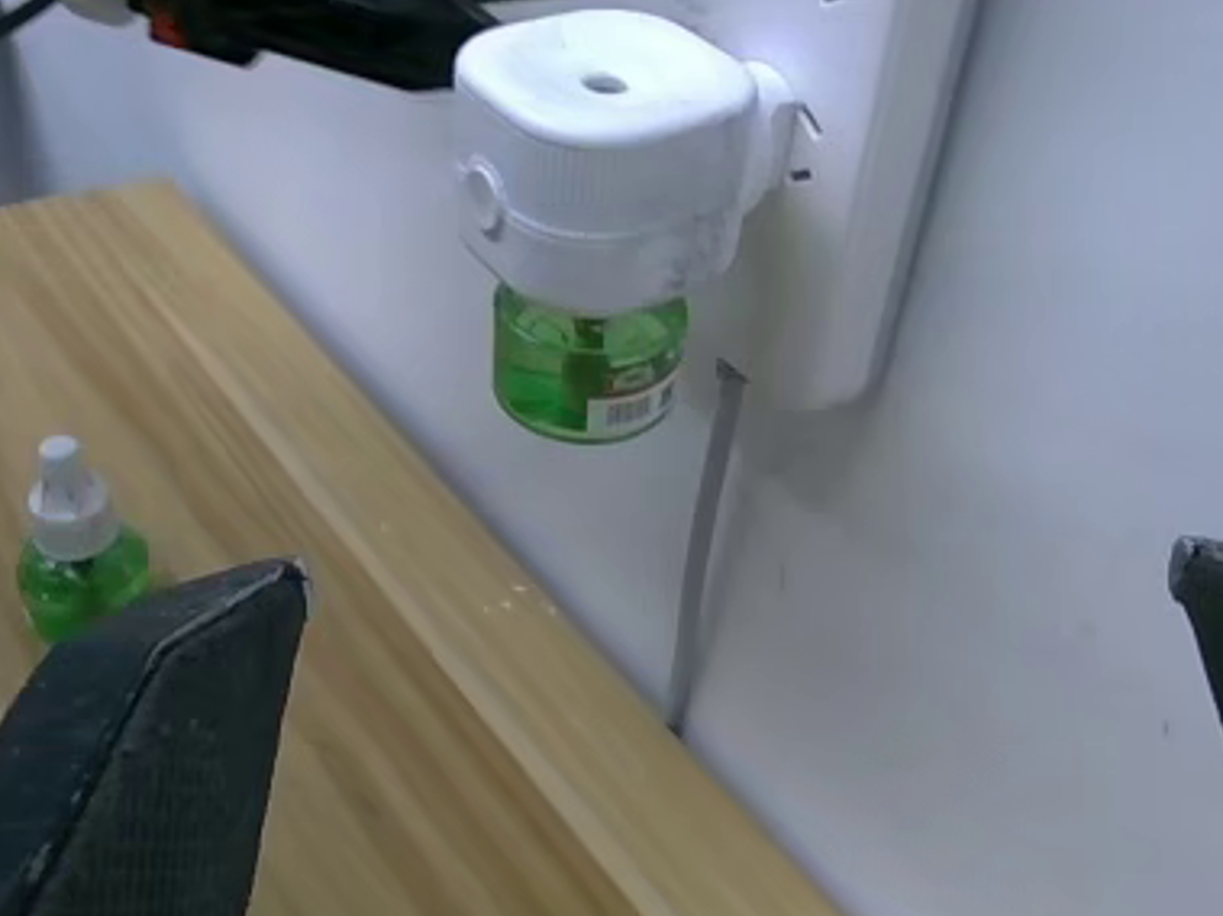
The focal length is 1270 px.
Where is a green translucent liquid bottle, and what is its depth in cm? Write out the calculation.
Position in the image: (585, 369)
Edge pixels: (496, 361), (673, 374)
Apparent size = √((673 - 496)² + (374 - 361)²) = 177 px
True size ≈ 3.9 cm
Depth = focal length × true size / apparent size = 1270 × 3.9 / 177 = 28.0 cm
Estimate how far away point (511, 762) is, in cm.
46.5
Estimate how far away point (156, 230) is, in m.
0.729
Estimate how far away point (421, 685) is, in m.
0.488
